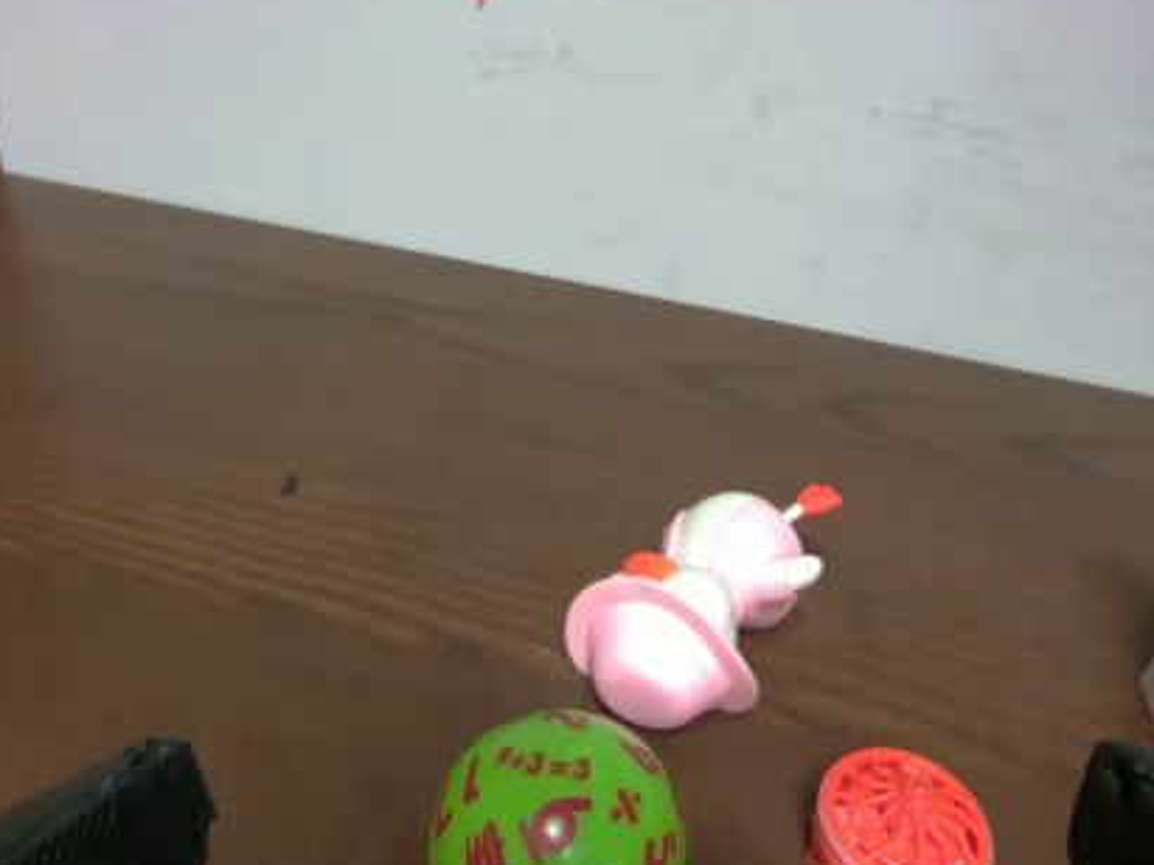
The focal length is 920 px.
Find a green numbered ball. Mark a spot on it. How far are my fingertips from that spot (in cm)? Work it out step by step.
Where the fingertips would meet: pixel (615, 789), depth ≈ 9.5 cm
Green numbered ball: pixel (557, 832), depth ≈ 20.7 cm
Ahead = object depth - fingertip depth = 20.7 - 9.5 = 11.2 cm
Right of the fingertips ≈ -1.4 cm
Down from the fingertips ≈ 5.0 cm
Straight-line distance = √(ahead² + right² + down²) = √(11.2² + (-1.4)² + 5.0²) = 12.3 cm
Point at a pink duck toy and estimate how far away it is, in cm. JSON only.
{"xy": [658, 616], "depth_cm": 29.5}
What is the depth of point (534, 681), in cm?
32.5
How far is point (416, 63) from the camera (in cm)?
57.2
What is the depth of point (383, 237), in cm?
63.8
